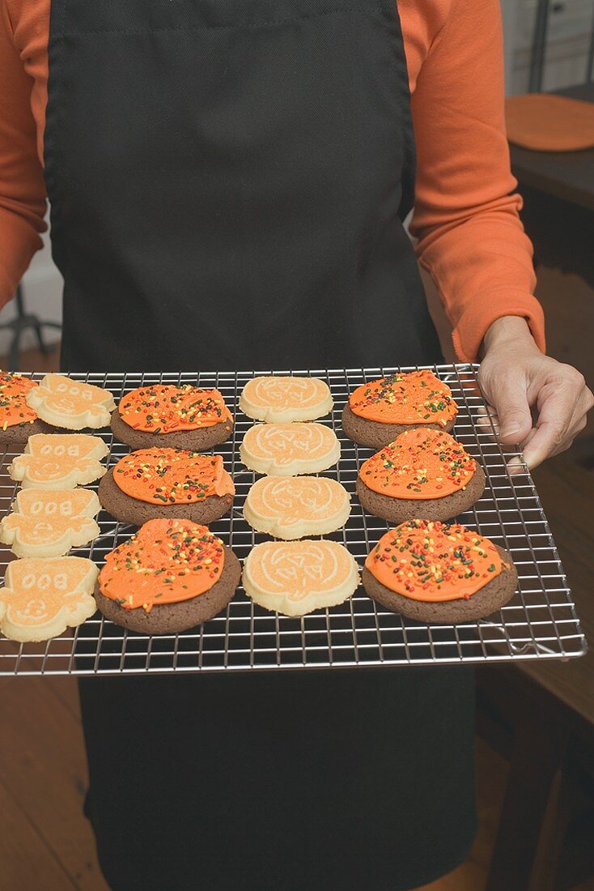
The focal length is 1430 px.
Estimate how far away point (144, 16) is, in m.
0.963
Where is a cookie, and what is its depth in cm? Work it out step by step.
Pixel: (439, 573)
Edge pixels: (366, 564), (515, 581)
Span in the image = sqrt((515 - 366)^2 + (581 - 564)^2) = 150 px
True span ≈ 9.3 cm
Distance from the camera = focal length * true span / span in the image = 1430 * 9.3 / 150 = 88.7 cm
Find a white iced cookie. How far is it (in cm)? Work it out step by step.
Pixel: (299, 576)
Edge pixels: (242, 577), (358, 573)
Span in the image = sqrt((358 - 242)^2 + (577 - 573)^2) = 116 px
True span ≈ 7.2 cm
Distance from the camera = focal length * true span / span in the image = 1430 * 7.2 / 116 = 88.8 cm
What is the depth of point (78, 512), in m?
0.952
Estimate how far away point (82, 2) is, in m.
0.957
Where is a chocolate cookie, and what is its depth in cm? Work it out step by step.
Pixel: (448, 607)
Edge pixels: (373, 598), (514, 591)
Span in the image = sqrt((514 - 373)^2 + (598 - 591)^2) = 141 px
True span ≈ 8.5 cm
Distance from the camera = focal length * true span / span in the image = 1430 * 8.5 / 141 = 86.2 cm
